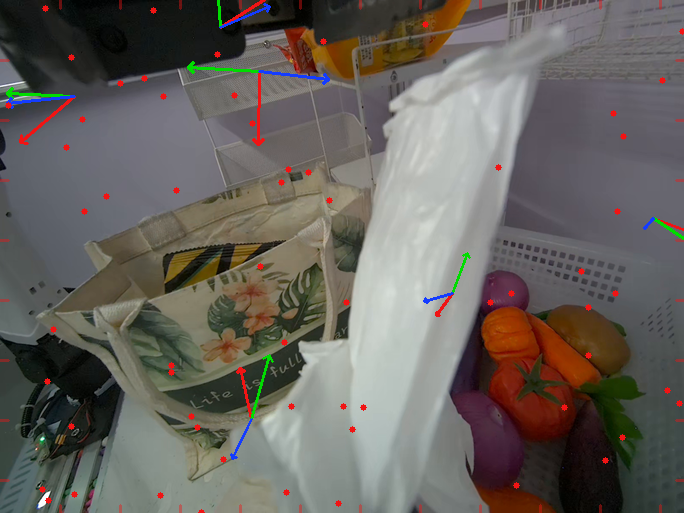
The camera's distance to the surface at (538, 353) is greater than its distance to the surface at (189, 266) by 99 mm.
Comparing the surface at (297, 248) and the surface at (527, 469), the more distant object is the surface at (527, 469).
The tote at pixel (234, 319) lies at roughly 252 mm from the camera.
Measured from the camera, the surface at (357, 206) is 277 mm away.
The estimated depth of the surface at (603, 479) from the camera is 234 mm.
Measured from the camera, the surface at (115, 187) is 634 mm away.
